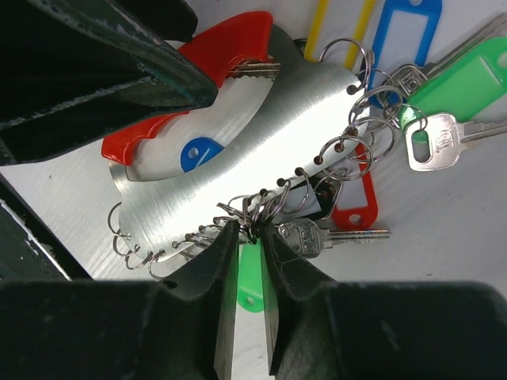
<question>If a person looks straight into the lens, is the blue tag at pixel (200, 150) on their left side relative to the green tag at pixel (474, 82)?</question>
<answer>No.</answer>
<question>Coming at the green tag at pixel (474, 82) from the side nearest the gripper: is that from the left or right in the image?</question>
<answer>Left.</answer>
